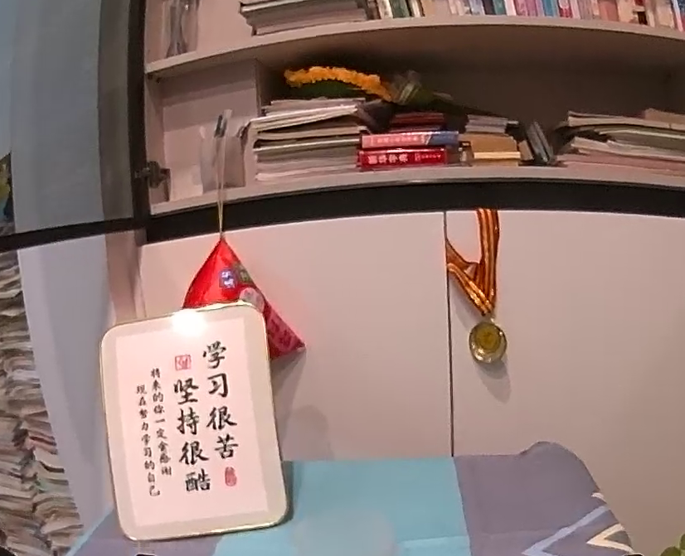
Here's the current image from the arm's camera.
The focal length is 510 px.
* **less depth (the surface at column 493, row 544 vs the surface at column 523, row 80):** The surface at column 493, row 544.
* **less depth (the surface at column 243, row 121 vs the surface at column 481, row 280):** The surface at column 481, row 280.
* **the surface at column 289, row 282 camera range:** 31 inches.
